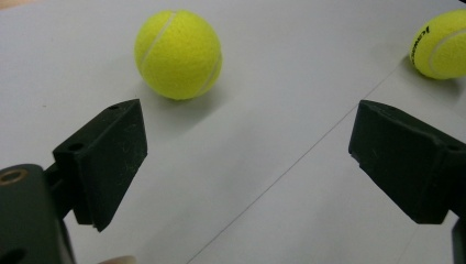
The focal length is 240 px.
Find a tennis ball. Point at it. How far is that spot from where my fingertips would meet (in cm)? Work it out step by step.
Where the fingertips would meet: pixel (243, 121), depth ≈ 10.8 cm
Tennis ball: pixel (177, 45), depth ≈ 15.7 cm
Ahead = object depth - fingertip depth = 15.7 - 10.8 = 4.9 cm
Right of the fingertips ≈ -4.1 cm
Down from the fingertips ≈ -5.2 cm
Distance = √(ahead² + right² + down²) = √(4.9² + (-4.1)² + (-5.2)²) = 8.2 cm
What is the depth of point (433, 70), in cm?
24.2
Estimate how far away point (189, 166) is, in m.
0.175
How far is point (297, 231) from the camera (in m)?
0.160
